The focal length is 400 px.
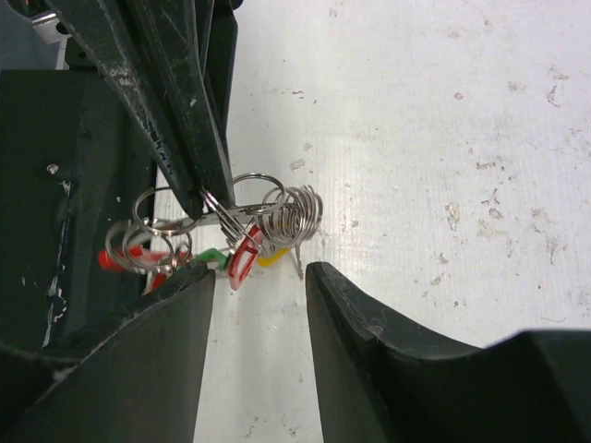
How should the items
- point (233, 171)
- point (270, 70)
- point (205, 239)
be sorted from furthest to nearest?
point (270, 70) → point (233, 171) → point (205, 239)

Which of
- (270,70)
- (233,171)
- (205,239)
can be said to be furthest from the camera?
(270,70)

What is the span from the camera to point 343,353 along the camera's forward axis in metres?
0.095

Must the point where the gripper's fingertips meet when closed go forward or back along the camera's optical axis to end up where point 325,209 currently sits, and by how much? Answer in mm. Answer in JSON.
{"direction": "forward", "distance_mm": 156}

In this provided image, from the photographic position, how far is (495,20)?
35.4 centimetres

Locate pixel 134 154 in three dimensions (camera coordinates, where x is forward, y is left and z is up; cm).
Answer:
(30.4, 12.6, 5.2)

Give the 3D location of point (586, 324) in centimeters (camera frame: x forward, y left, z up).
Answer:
(29.8, -20.6, -7.3)

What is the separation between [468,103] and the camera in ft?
1.094

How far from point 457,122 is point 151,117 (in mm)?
285

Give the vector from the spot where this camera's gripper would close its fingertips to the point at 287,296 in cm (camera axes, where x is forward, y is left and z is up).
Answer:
(13.9, -0.8, -3.6)

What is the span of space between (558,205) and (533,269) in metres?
0.056

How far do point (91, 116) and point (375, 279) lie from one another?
254 mm

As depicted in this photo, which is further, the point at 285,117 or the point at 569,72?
the point at 569,72

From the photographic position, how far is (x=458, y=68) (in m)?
0.341

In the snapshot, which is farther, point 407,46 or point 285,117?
point 407,46

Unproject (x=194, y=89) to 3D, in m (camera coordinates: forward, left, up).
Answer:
(0.102, 0.026, 0.034)

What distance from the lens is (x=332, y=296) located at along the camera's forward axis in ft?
0.356

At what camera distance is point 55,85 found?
31.2cm

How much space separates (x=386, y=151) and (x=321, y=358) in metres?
0.224

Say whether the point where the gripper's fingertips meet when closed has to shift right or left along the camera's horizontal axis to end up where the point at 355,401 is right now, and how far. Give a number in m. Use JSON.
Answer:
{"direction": "right", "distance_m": 0.027}

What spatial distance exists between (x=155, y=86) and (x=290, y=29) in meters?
0.271

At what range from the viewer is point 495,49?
347 millimetres

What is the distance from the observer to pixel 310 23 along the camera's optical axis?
34.3 cm

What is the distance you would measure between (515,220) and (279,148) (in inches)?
7.35

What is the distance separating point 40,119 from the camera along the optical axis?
0.304m

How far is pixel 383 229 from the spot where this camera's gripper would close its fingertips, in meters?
0.175

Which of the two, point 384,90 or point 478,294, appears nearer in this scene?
point 478,294
